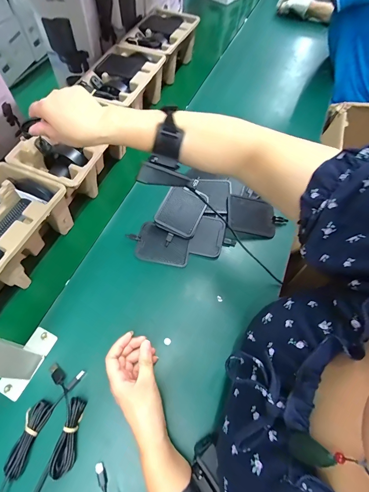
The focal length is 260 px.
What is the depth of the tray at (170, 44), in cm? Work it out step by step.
Edge pixels: (121, 41), (199, 19)
Actual span ≈ 23.7 cm
Span in pixels = sqrt((199 - 121)^2 + (41 - 19)^2) = 81 px
Distance = focal length * actual span / span in pixels = 260 * 23.7 / 81 = 76.1 cm
